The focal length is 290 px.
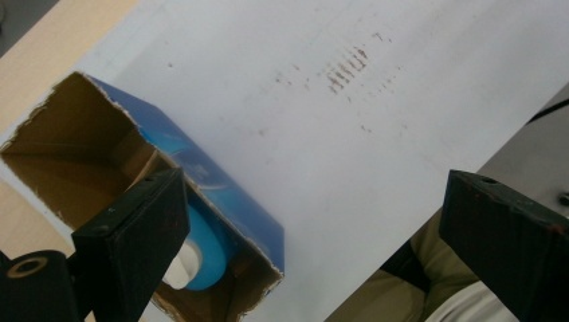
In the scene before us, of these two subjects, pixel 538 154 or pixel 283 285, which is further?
pixel 538 154

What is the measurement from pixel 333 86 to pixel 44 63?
401 millimetres

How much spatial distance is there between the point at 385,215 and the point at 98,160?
392mm

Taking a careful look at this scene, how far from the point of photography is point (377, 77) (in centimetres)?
41.4

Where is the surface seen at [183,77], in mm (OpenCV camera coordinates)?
(-141, -118, 406)

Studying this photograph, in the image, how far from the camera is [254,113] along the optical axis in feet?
1.344

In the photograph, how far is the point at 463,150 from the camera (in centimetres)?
42.0

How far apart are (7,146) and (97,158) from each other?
11.8cm

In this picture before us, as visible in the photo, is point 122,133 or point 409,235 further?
point 409,235

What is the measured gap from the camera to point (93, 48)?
15.79 inches

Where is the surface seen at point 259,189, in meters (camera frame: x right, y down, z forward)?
(-0.035, 0.039, 0.411)

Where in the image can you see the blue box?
(222,201)

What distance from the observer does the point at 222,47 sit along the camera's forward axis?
0.407 metres

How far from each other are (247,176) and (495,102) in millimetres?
376

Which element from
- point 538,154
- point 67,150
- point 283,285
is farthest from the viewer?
point 538,154

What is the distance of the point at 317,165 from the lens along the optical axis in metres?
0.414

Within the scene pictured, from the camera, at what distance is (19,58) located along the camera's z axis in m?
0.397

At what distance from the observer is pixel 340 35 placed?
16.19 inches
